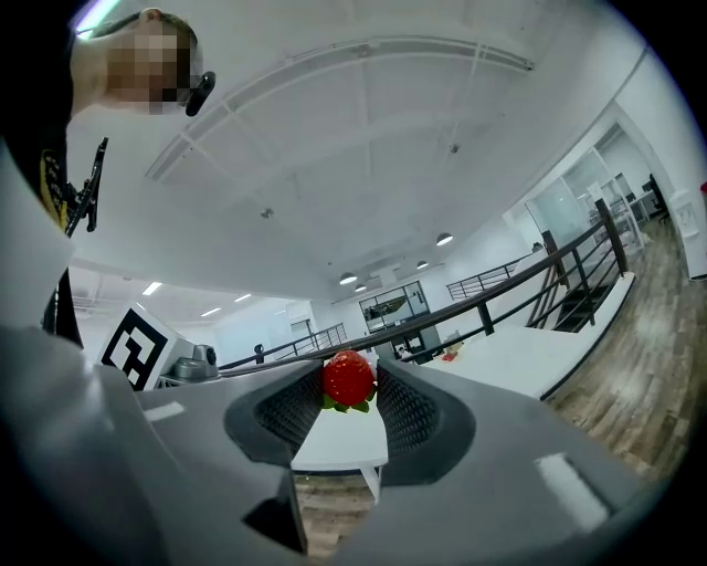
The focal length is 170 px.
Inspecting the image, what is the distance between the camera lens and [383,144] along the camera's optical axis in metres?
2.408

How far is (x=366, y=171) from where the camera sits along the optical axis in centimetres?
283.7

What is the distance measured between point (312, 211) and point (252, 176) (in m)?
1.366

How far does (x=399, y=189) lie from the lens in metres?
3.498

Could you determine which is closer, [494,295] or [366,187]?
[494,295]

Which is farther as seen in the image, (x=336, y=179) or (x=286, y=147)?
(x=336, y=179)

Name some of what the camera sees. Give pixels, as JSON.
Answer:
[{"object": "red strawberry", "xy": [348, 380]}]

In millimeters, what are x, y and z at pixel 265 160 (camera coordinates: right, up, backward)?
(-1294, 1730, -1985)

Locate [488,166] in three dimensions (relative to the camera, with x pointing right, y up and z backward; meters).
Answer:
(3.103, 2.571, -2.756)

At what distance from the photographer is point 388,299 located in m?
8.214

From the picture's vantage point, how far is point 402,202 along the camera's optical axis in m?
3.937

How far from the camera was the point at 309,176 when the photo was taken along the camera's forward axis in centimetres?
252.1

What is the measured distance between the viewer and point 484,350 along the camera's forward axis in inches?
27.63

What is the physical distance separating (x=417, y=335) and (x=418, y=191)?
6.799 m

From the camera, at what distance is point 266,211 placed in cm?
211.6

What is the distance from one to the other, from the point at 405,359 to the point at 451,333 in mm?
8423

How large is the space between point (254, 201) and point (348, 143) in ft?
6.024

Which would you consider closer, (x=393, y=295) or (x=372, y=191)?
(x=372, y=191)
